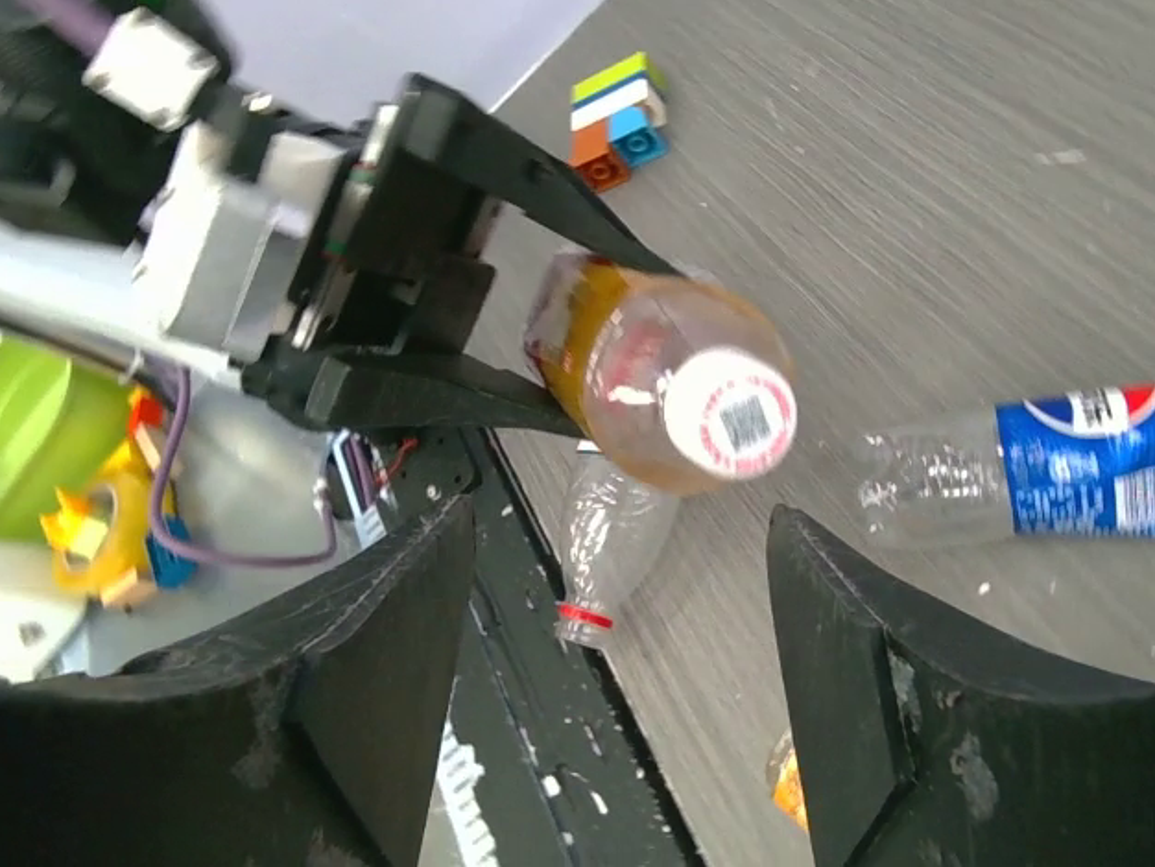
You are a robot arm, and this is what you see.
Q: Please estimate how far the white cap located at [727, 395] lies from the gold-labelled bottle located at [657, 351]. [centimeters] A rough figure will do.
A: It's about 3 cm.
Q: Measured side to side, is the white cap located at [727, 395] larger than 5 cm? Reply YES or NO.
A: NO
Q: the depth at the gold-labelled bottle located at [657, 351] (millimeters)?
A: I'd estimate 212 mm.
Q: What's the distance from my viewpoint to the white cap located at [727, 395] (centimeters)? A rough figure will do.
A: Looks like 19 cm.
